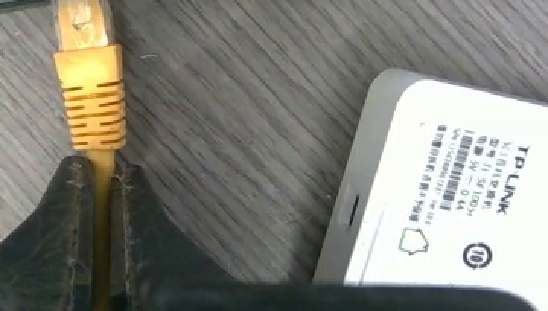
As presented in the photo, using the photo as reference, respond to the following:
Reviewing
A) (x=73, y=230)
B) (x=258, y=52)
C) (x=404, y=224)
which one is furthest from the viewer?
(x=258, y=52)

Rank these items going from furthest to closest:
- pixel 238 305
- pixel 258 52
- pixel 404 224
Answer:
1. pixel 258 52
2. pixel 404 224
3. pixel 238 305

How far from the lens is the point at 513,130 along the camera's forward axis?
0.419ft

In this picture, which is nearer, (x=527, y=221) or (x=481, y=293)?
(x=481, y=293)

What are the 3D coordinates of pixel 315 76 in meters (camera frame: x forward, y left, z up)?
(0.151, -0.009, 0.017)

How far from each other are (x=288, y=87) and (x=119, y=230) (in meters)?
0.063

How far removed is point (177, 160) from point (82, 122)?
1.09 inches

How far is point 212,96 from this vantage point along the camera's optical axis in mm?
149

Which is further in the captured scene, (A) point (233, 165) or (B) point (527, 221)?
(A) point (233, 165)

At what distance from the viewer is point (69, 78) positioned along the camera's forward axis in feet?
0.410

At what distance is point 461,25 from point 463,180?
4.2 centimetres

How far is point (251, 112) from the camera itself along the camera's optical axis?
0.150m

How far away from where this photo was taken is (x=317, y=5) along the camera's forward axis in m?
0.149

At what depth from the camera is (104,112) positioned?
0.128 meters

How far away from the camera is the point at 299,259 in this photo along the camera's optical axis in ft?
0.510

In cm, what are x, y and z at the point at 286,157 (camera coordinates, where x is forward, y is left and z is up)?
(15.2, -0.2, 0.0)

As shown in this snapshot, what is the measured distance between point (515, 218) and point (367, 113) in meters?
0.032

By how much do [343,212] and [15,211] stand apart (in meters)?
0.073

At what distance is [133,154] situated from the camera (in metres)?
0.148

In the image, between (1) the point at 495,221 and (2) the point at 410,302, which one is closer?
(2) the point at 410,302

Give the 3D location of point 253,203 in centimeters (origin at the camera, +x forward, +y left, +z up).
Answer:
(15.3, 0.5, -1.1)

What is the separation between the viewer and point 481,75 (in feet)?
0.509
